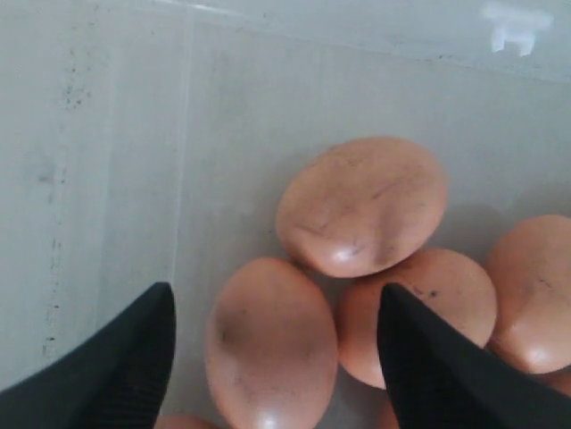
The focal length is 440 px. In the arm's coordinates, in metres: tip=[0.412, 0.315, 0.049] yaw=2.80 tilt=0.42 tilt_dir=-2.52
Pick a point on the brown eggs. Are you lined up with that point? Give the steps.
Brown eggs: at (272, 344)
Going straight down, the gripper lands at: (277, 308)
Offset right in the picture: about -0.002 m
Offset up in the picture: about -0.009 m
Picture right, in the arm's axes = (cos(yaw), sin(yaw)) = (cos(2.80), sin(2.80)) = (-0.942, 0.335)
Picture up, in the arm's axes = (-sin(yaw), cos(yaw)) = (-0.335, -0.942)
Move = offset right * picture right + offset up * picture up = -0.002 * (-0.942, 0.335) + (-0.009) * (-0.335, -0.942) = (0.005, 0.008) m
New position = tip + move = (0.412, 0.315) + (0.005, 0.008) = (0.417, 0.323) m
Distance to move = sqrt(0.005^2 + 0.008^2) = 0.009 m
Lined up (within 0.02 m)? 0.009 < 0.02, so yes
